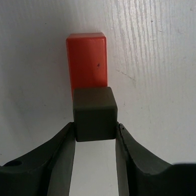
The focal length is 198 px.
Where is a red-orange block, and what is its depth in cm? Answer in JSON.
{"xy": [86, 59], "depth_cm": 14.9}
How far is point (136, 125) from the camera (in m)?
0.215
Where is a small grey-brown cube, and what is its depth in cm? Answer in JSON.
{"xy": [95, 113], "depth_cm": 12.9}
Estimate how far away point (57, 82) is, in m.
0.187
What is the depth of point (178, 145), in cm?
23.1
